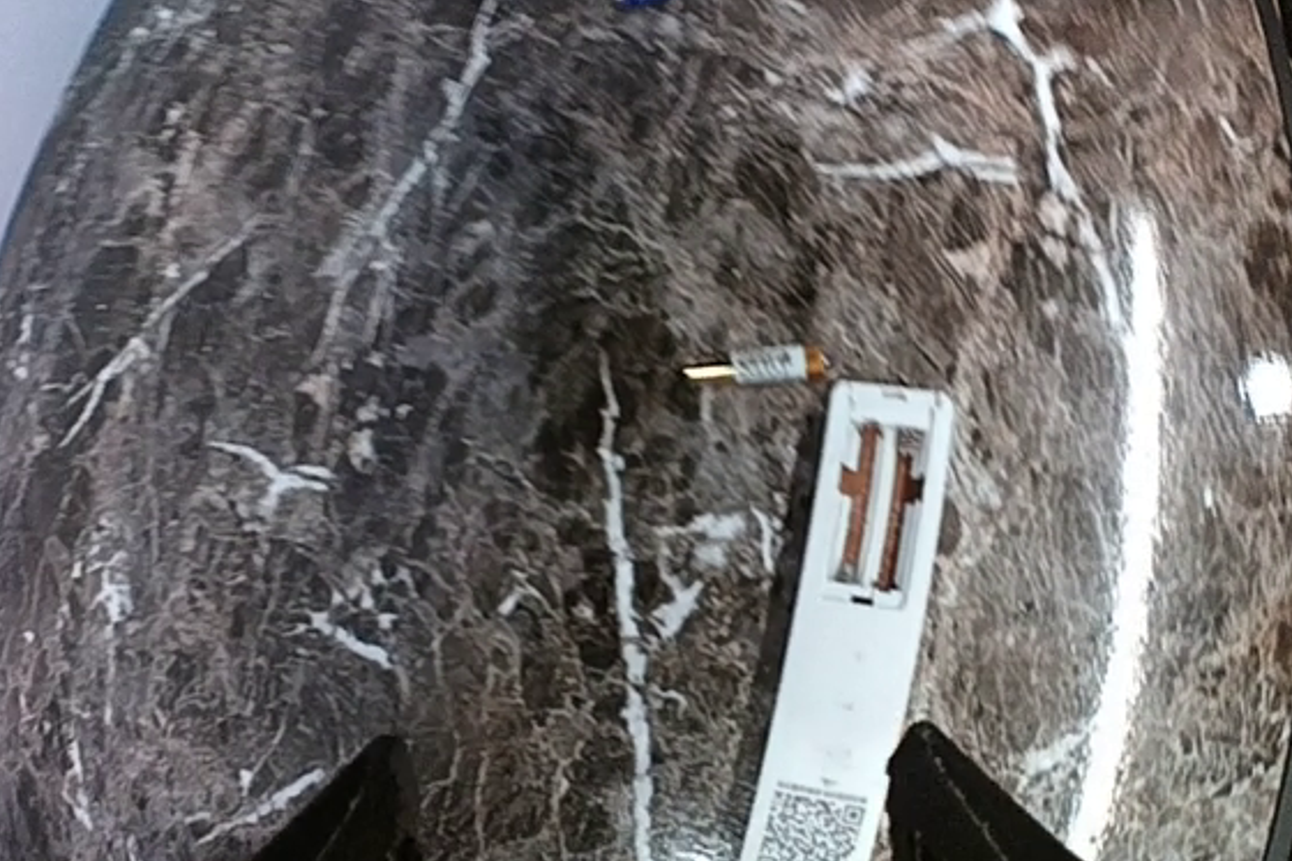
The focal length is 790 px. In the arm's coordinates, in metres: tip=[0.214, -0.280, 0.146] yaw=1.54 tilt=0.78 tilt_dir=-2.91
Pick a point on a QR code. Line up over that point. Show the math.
QR code: pixel (813, 829)
Where the gripper would land: (770, 680)
Offset right in the picture ≈ 0.013 m
Offset up in the picture ≈ -0.041 m
Picture right, in the arm's axes = (cos(yaw), sin(yaw)) = (cos(1.54), sin(1.54)) = (0.031, 1.000)
Picture up, in the arm's axes = (-sin(yaw), cos(yaw)) = (-1.000, 0.031)
Move = offset right × picture right + offset up × picture up = 0.013 × (0.031, 1.000) + (-0.041) × (-1.000, 0.031) = (0.041, 0.012) m
Target = tip + move = (0.214, -0.280) + (0.041, 0.012) = (0.255, -0.268) m
Distance to move = √(0.041² + 0.012²) = 0.043 m
Lined up before moving (within 0.02 m)? 0.043 ≥ 0.02, so no
